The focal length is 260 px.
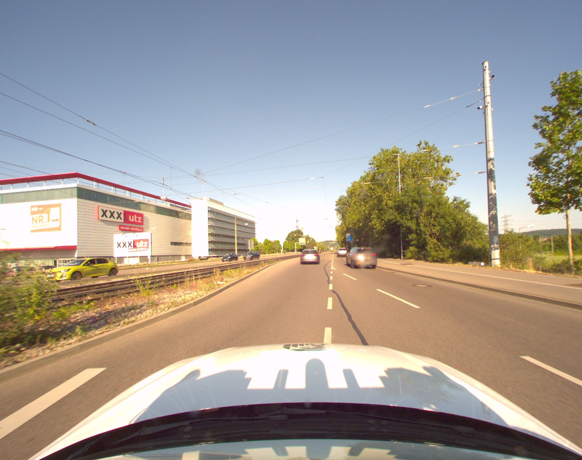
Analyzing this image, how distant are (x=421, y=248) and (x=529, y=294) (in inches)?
788

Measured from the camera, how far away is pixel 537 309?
19.3 feet

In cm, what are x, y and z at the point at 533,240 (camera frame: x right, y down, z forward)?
(1891, 79, 1933)

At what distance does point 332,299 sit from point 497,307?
4.15 metres

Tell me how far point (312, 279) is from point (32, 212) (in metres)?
105

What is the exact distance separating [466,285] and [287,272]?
31.6 ft

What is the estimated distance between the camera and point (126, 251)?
160ft

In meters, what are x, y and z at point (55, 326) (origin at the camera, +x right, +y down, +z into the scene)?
(-3.83, 1.56, 4.28)

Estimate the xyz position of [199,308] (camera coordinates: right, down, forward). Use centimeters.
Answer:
(-236, 202, 670)

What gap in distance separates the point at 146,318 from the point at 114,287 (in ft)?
30.3

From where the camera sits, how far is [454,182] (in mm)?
29557

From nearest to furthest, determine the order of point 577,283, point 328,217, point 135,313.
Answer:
point 135,313 < point 577,283 < point 328,217

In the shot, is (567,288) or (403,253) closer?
(567,288)

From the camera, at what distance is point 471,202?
26890mm

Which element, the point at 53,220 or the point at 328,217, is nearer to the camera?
the point at 328,217

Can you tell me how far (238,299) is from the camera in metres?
7.86

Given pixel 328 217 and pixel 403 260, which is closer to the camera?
pixel 403 260

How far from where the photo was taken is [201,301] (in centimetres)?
736

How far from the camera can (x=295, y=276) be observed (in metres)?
13.8

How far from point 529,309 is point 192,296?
9.08 meters

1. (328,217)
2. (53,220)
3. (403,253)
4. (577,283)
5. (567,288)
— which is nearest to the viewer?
(567,288)

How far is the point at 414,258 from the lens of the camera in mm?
25356

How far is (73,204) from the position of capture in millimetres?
78670
